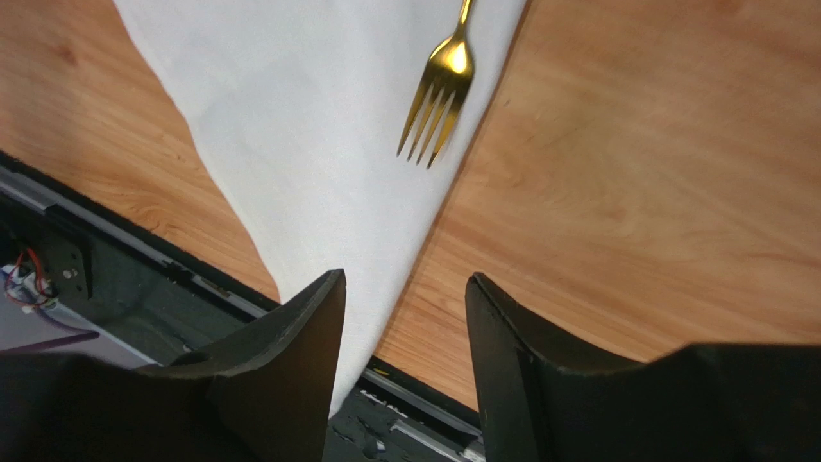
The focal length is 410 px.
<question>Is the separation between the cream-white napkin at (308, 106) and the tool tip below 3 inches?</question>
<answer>no</answer>
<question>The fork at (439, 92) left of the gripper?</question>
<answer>no</answer>
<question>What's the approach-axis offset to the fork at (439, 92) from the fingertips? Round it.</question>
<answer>Roughly 10 centimetres ahead of the tips.</answer>
